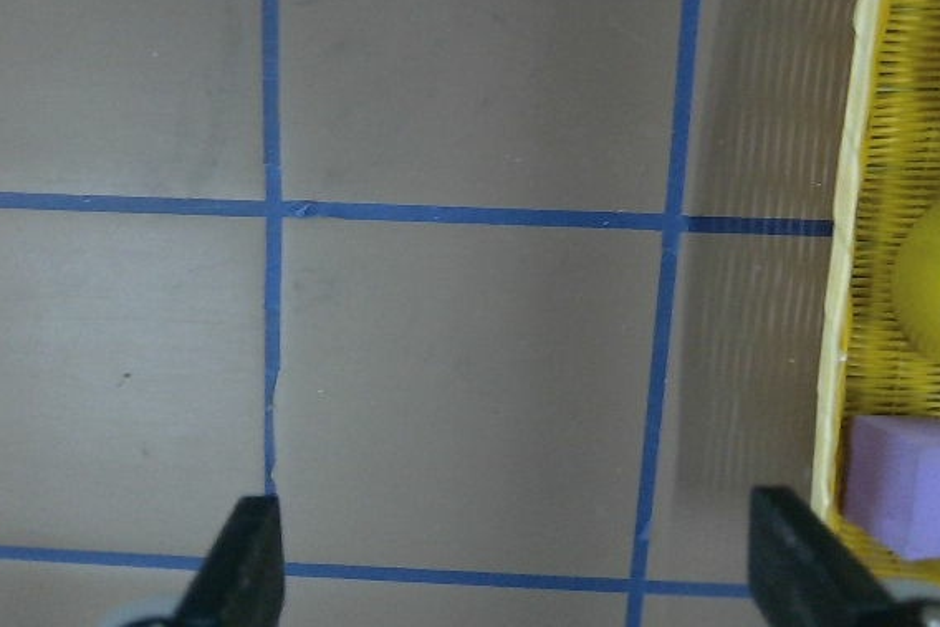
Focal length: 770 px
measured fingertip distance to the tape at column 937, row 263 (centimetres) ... 35
